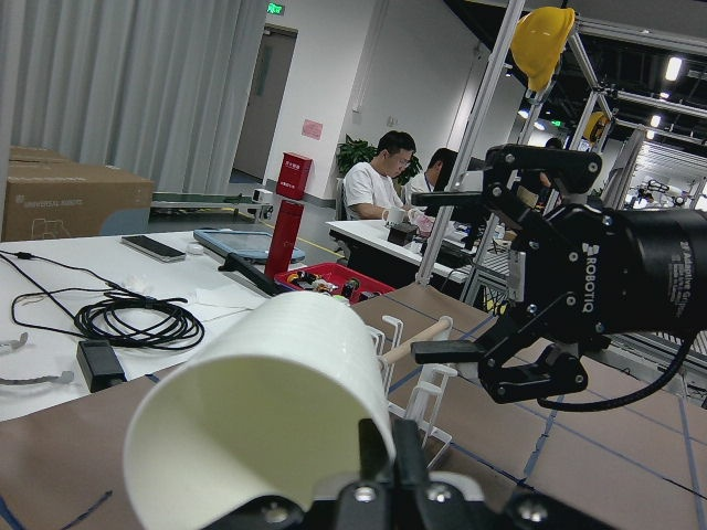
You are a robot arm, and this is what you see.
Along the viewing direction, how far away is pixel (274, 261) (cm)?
138.8cm
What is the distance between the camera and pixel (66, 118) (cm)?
342.0cm
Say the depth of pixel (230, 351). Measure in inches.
5.8in
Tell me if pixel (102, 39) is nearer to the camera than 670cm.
yes
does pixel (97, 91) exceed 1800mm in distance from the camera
yes
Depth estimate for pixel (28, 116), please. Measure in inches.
126.4in
